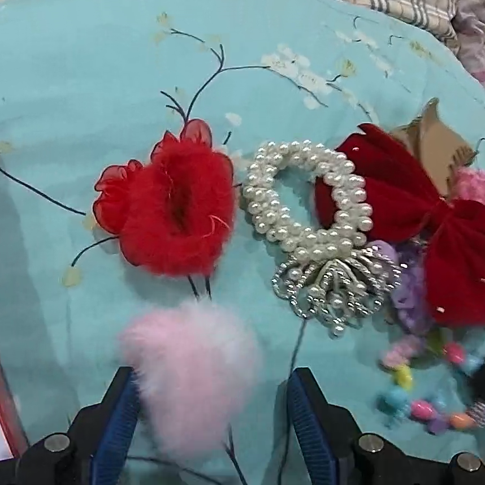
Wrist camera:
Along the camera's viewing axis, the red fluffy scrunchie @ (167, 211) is 12.2 centimeters out.
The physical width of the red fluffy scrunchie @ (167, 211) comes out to 4.9 centimeters.
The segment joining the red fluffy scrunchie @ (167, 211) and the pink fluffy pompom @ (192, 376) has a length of 5.9 centimeters.
